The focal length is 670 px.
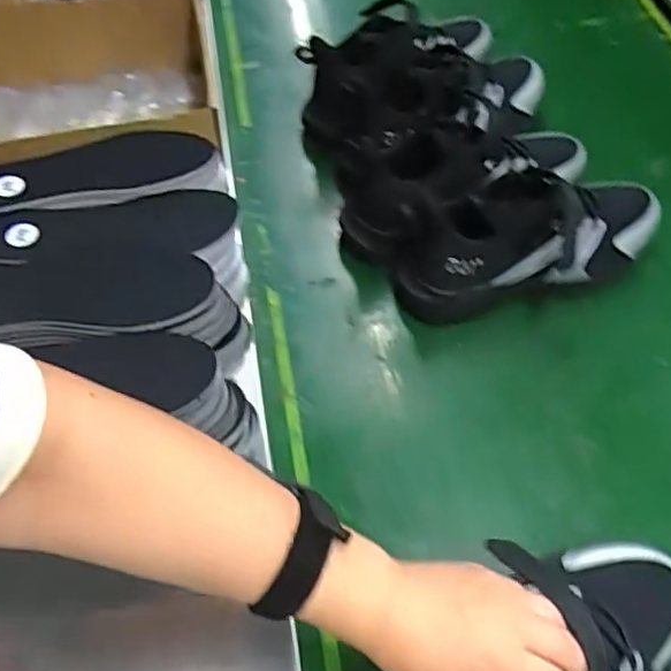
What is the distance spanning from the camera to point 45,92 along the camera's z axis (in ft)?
2.282

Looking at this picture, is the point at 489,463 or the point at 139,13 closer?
the point at 489,463

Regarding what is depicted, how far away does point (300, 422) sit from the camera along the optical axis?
0.561 metres

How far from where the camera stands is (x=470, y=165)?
59.6 cm

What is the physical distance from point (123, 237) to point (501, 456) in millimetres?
349

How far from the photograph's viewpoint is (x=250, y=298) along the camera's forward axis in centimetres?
60.4

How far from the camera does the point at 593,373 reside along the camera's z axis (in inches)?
22.22

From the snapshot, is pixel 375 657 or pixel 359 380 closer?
pixel 375 657

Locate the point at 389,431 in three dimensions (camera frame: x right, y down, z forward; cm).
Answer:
(4.6, 8.1, 56.3)

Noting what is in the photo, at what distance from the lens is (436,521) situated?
530 mm

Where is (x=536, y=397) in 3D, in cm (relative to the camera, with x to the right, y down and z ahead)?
(16.8, 5.2, 55.6)

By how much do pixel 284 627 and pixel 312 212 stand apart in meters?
0.404

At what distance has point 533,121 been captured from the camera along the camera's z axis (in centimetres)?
70.8

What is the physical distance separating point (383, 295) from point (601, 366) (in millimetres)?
197

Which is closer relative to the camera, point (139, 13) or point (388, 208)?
point (388, 208)

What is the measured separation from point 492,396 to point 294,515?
28.7 centimetres

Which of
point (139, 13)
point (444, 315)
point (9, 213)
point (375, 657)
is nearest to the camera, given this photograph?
point (375, 657)

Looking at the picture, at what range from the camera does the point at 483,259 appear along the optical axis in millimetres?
560

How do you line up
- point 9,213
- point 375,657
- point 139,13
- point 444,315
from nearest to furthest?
point 375,657
point 9,213
point 444,315
point 139,13

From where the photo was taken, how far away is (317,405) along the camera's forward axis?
56.9 centimetres

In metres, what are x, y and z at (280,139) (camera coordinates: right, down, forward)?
(-0.061, -0.217, 0.746)

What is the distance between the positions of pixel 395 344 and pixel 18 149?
356 mm

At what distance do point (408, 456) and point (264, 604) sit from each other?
0.806 ft
